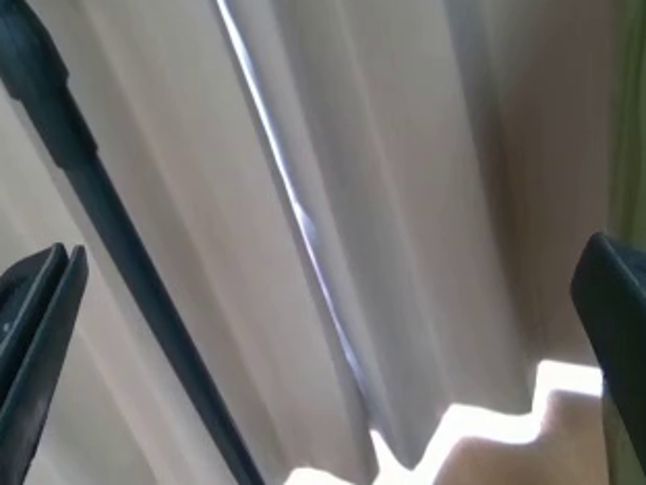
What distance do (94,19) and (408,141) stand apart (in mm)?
289

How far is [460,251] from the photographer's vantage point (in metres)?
0.72

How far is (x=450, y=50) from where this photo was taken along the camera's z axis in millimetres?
600

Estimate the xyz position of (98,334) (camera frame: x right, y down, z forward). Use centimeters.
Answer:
(-21.8, 8.9, 64.0)

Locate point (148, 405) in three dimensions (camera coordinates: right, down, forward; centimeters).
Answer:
(-18.4, 17.1, 69.2)

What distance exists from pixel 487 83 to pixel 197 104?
0.850 ft

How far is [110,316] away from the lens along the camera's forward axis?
0.63 metres

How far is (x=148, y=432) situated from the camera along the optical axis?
716 mm

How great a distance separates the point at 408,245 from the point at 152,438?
349 millimetres

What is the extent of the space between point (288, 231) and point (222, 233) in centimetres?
6.2

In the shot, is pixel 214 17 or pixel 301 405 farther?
pixel 301 405

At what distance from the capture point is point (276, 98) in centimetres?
57.2

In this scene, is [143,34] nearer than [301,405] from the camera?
Yes

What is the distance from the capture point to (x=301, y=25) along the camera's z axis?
21.67 inches

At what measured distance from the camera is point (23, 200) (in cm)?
56.2

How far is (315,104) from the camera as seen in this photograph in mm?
588

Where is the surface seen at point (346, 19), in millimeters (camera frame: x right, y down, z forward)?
(18, -178, 560)

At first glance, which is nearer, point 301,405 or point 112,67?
point 112,67

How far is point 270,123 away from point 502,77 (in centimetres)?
21.4

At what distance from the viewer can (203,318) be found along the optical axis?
66.7 centimetres

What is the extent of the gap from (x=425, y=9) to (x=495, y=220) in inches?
9.21
